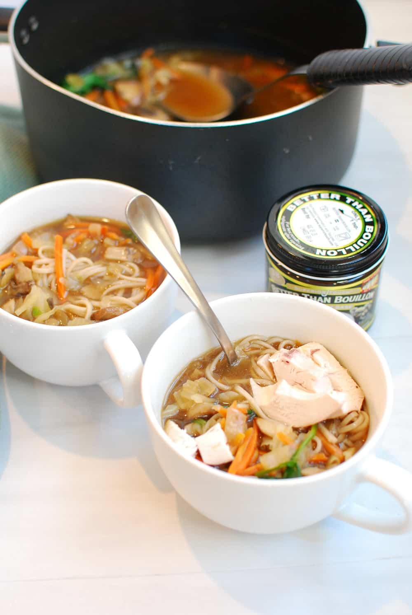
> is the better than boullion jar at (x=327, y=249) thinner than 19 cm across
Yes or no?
Yes.
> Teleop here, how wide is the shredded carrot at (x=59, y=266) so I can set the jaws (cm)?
0.5 cm.
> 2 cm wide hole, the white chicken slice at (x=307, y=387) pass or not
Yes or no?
No.
